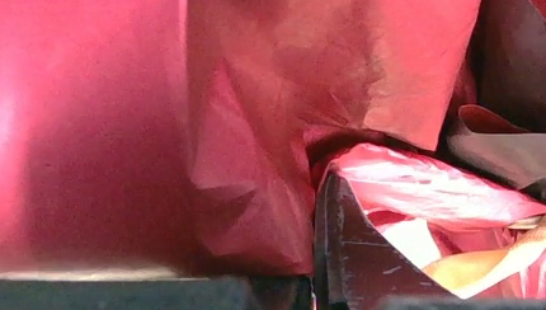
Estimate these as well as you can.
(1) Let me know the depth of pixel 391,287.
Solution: 0.078 m
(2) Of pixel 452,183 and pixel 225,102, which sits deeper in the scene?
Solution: Pixel 452,183
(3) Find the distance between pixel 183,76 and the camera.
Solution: 0.078 m
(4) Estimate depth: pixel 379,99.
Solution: 0.123 m
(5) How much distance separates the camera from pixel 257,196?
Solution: 0.090 m
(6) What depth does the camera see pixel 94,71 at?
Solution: 0.075 m
